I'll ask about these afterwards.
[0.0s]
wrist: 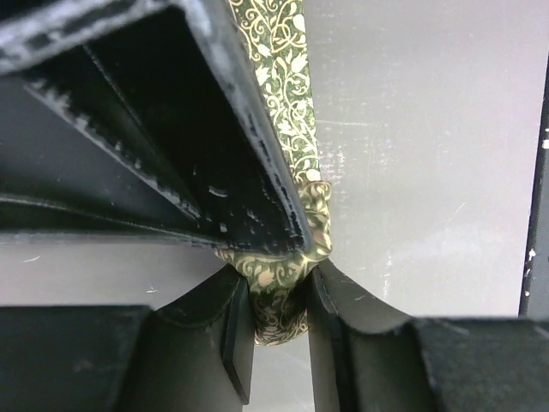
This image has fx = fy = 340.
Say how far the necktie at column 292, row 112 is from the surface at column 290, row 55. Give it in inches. 0.8 in
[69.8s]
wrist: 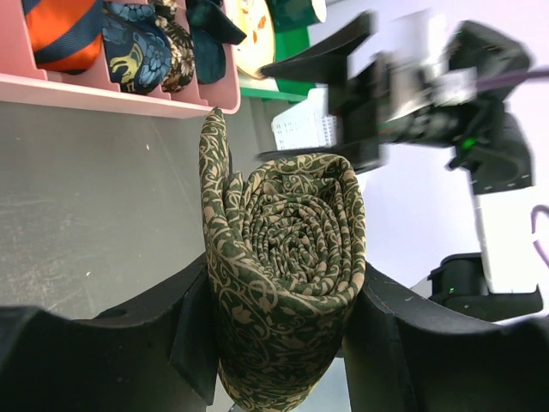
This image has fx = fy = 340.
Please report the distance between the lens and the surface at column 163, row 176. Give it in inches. 16.6 in
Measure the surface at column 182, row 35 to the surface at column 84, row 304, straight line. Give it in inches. 11.9 in
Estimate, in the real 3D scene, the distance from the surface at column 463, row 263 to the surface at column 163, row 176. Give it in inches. 17.9 in
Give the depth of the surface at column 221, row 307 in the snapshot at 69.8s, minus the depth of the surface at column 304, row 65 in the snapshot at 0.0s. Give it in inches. -1.4 in
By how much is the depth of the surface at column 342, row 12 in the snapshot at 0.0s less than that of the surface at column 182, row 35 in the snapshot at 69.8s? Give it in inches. 9.6 in
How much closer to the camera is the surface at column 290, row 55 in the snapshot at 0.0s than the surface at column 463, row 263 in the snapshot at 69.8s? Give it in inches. 15.0 in
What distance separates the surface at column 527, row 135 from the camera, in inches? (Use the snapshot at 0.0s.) 5.9 in
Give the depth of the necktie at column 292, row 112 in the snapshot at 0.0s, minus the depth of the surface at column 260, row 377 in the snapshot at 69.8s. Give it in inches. 1.2 in
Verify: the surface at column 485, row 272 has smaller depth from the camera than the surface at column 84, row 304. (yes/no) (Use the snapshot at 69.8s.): No
